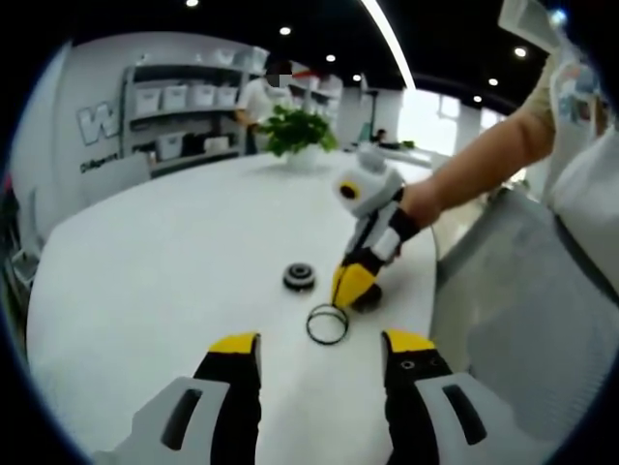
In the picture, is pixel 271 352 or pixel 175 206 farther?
pixel 175 206

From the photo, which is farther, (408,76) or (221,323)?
(408,76)

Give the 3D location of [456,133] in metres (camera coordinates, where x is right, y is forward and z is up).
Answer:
(3.182, 3.434, 2.384)

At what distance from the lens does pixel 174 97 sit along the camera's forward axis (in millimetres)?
1261

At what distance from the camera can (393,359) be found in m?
0.08

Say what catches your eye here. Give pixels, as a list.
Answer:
- grey mesh chair (523,291)
- ring (311,327)

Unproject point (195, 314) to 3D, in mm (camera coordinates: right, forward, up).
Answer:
(-145, 204, -91)

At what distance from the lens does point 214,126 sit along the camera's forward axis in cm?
217.0

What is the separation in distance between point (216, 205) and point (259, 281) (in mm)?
322

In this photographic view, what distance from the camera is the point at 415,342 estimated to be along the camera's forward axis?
86 mm

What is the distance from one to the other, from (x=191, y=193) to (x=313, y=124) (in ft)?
1.78

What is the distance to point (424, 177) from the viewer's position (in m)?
1.07

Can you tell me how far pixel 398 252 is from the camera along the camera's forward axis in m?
0.26

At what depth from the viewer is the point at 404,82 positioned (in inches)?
137.98

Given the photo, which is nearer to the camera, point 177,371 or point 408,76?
point 177,371

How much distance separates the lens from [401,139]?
162.18 inches

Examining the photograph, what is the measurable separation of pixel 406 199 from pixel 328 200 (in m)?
0.34

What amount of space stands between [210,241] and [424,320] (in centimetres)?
36.4
